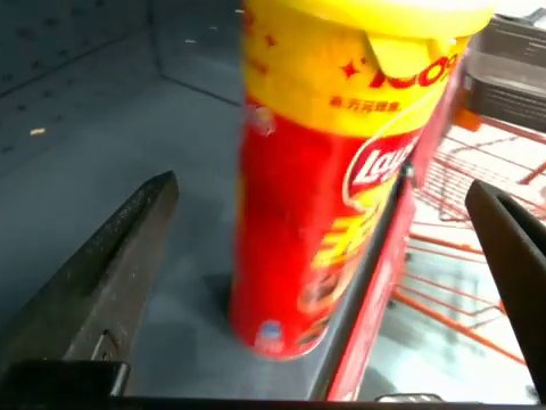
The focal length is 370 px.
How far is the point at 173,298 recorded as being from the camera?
0.805ft

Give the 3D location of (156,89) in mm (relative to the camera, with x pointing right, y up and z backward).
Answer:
(-121, 120, -396)

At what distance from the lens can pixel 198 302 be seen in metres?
0.246

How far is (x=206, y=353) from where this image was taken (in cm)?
22.5

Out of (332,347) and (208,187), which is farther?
(208,187)

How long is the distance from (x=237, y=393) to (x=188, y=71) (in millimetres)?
344

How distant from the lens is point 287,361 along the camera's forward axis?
0.227 meters

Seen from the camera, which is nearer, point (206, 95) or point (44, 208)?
point (44, 208)

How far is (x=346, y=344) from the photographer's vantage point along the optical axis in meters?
0.241

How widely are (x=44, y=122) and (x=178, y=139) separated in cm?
10.7

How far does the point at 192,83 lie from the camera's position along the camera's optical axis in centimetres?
41.0

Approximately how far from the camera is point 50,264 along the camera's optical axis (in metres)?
0.251

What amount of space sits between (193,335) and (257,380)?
0.048 meters

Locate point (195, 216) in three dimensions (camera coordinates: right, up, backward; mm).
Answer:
(-60, -10, -291)

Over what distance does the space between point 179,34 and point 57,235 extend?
257 millimetres

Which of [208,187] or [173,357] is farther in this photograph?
[208,187]

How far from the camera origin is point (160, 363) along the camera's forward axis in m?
0.218
